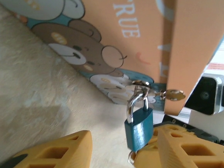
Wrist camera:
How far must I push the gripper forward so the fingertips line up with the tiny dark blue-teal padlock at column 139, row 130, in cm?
0.7 cm or so.
